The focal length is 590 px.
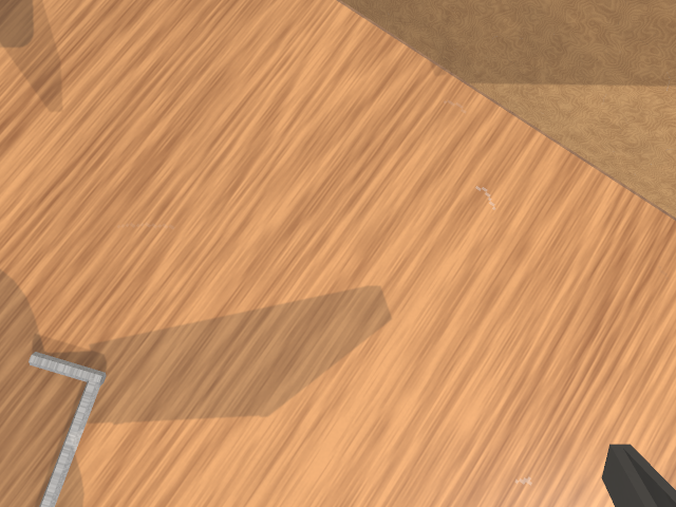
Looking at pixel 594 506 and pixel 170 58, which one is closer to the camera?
pixel 594 506

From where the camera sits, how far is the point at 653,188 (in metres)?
0.601

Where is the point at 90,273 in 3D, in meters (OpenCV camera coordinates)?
(-0.063, 0.005, 0.152)

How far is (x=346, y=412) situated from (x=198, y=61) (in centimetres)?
10.4

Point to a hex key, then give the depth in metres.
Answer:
[77, 420], 0.142 metres

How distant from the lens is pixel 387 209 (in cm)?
15.9

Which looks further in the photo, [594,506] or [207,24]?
[207,24]

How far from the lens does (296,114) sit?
163mm

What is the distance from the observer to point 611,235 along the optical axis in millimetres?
160

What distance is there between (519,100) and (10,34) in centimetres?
54.0

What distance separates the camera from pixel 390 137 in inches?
6.42

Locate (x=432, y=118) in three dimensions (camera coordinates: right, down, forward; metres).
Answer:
(0.027, -0.038, 0.165)

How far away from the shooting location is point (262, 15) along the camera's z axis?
16.9 centimetres

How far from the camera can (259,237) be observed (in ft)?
0.512

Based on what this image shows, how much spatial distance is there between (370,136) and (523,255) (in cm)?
5.3

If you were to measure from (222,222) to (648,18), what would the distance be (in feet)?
1.361

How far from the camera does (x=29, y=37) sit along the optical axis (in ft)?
0.541
